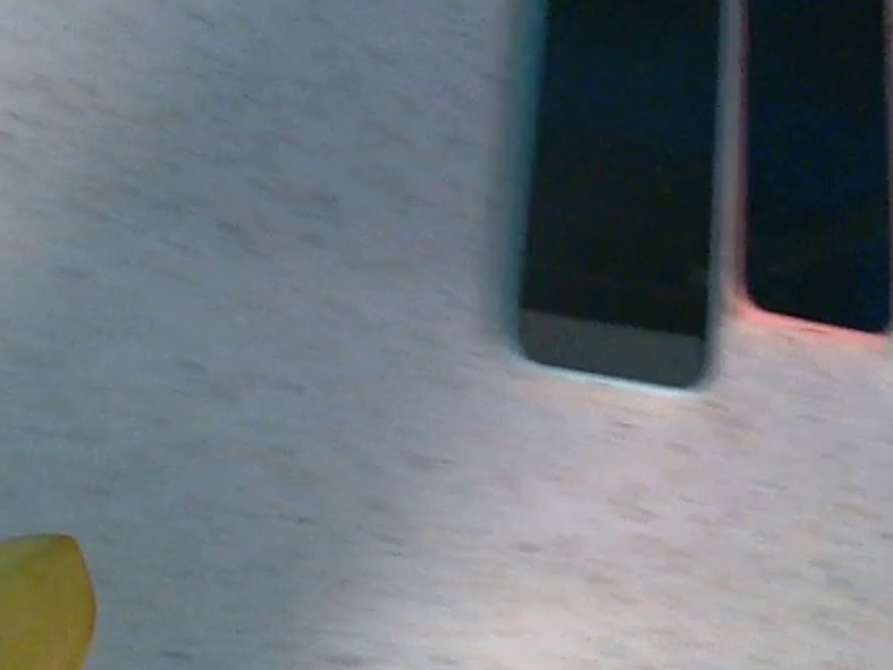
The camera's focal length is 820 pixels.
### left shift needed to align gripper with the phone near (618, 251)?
No

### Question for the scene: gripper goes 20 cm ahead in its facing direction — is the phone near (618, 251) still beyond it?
No

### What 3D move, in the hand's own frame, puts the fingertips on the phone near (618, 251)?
3.6 cm right, 3.1 cm down and 16.1 cm forward

